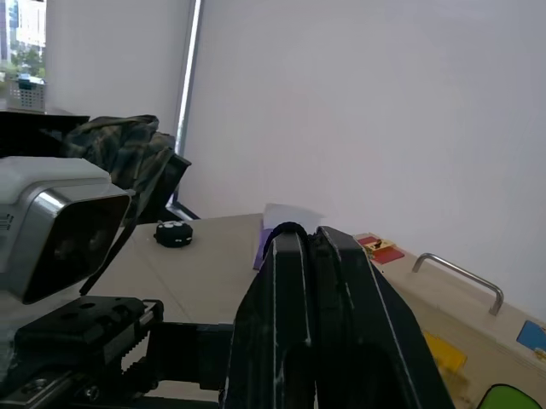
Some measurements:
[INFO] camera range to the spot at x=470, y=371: 13.2 inches
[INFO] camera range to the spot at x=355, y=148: 34.2 inches
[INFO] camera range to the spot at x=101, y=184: 5.4 inches
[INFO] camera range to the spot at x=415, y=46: 29.8 inches
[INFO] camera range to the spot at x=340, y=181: 35.7 inches
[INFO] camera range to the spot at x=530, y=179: 24.7 inches
